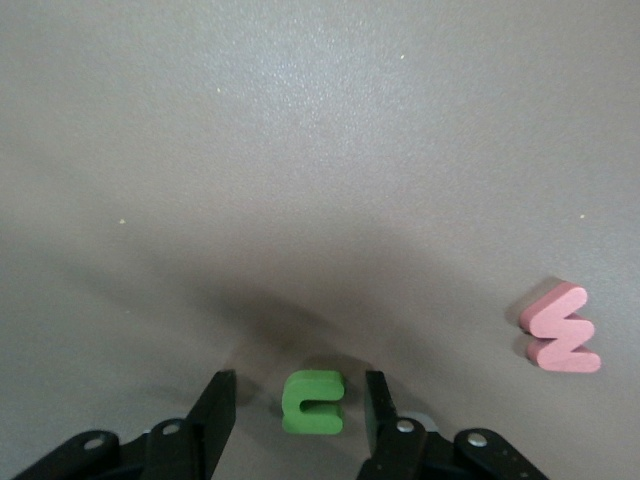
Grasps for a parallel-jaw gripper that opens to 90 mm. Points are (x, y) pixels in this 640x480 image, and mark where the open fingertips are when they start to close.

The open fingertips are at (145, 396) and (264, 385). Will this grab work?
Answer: No

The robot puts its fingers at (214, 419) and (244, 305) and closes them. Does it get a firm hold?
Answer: No

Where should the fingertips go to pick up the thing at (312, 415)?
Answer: [[256, 397], [370, 397]]

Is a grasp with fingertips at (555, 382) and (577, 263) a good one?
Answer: Yes

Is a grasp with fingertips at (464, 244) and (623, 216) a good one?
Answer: No

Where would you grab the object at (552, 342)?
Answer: [[497, 348], [611, 313]]

